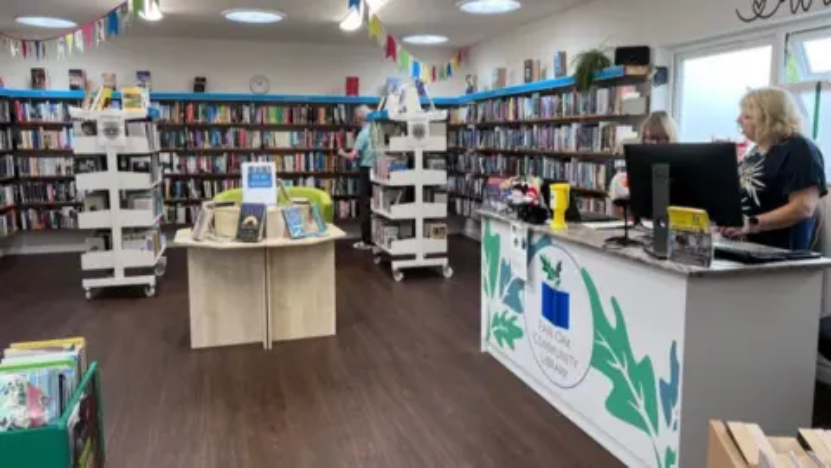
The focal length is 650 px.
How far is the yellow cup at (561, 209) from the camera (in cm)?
338.2
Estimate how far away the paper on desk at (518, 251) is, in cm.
361.3
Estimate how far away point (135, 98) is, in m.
5.684
